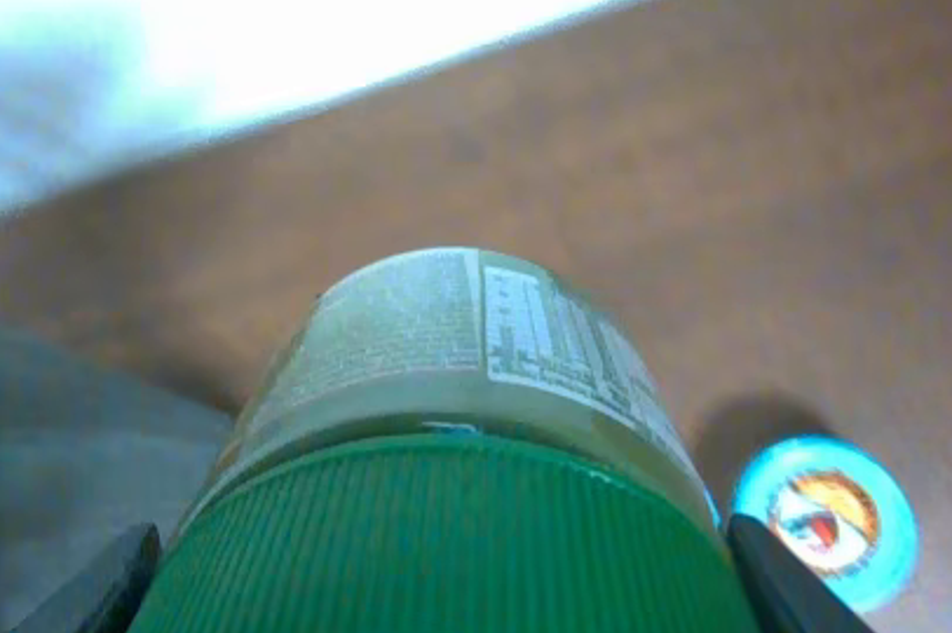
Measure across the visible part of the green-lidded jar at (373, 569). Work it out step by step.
Real span ≈ 5.3 cm
Edges: (162, 570), (729, 568)
Span in pixels = sqrt((729 - 162)^2 + (570 - 568)^2) = 567 px
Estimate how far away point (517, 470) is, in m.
0.07
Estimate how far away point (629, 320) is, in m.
0.41
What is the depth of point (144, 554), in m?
0.08
